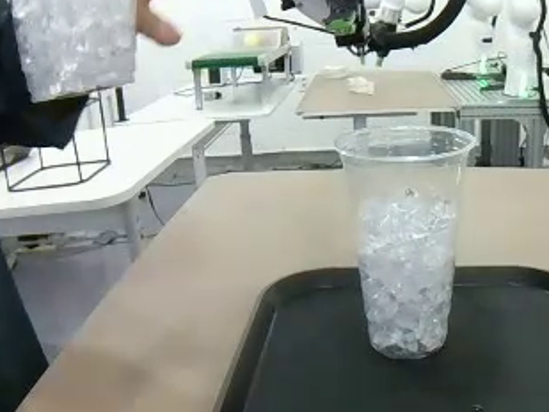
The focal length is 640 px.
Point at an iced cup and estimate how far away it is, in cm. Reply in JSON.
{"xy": [404, 167], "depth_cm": 37.3}
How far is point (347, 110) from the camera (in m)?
2.15
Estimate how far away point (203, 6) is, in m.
3.39
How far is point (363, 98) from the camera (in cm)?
232.1
